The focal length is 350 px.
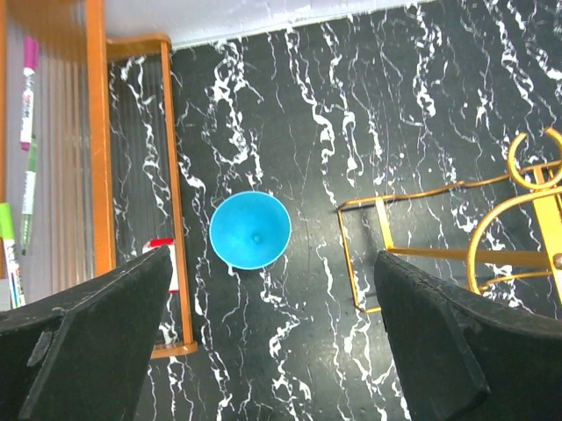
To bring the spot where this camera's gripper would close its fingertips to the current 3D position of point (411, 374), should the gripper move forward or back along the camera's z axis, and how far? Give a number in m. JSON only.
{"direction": "back", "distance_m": 0.042}

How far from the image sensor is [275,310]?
50.5cm

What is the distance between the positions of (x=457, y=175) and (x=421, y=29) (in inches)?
10.05

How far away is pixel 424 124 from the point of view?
54.4 cm

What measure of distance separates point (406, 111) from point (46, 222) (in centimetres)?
52.4

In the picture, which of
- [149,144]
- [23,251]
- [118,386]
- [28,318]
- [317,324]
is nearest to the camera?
[28,318]

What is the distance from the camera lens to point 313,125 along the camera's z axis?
54.6 centimetres

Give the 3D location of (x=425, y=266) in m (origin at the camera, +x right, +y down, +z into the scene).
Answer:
(0.225, 0.080, 0.512)

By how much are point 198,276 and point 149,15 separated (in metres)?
0.406

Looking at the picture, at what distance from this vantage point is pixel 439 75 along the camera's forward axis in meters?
0.556

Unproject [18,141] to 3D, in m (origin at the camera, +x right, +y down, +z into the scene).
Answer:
(-0.295, -0.082, 0.391)

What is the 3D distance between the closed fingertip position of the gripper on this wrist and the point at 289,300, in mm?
375

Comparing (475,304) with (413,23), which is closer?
(475,304)

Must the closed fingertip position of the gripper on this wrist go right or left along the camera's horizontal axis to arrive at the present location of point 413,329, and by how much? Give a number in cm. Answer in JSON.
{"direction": "right", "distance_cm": 4.5}

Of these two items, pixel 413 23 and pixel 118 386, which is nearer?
pixel 118 386

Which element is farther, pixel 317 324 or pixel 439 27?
pixel 439 27

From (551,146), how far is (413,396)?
604 mm

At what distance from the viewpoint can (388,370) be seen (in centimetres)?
49.0

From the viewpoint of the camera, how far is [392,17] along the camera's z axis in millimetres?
573

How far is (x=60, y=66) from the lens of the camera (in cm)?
41.9

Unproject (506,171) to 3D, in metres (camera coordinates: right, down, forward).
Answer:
(0.361, -0.065, 0.531)

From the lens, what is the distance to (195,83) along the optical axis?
0.560 m

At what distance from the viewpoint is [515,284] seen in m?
0.505

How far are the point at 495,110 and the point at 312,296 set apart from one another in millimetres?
418

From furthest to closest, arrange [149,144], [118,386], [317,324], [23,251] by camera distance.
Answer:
[149,144] > [317,324] > [23,251] > [118,386]

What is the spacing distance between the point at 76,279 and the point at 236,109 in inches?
13.24

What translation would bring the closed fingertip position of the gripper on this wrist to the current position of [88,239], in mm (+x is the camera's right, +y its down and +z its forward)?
(-206, 11, 233)
